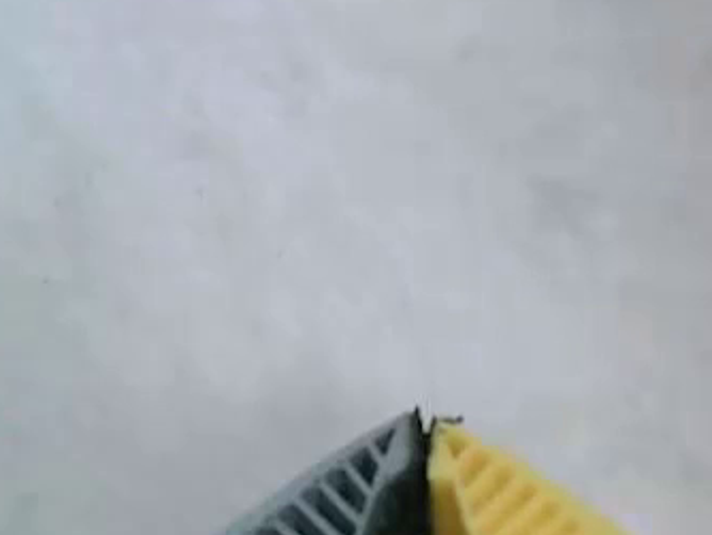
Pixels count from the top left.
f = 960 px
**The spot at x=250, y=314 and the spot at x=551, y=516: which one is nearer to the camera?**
the spot at x=551, y=516

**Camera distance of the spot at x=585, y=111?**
21.1 cm

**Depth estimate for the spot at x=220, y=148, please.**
24.4 cm

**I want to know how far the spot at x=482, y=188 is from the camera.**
21.5 cm

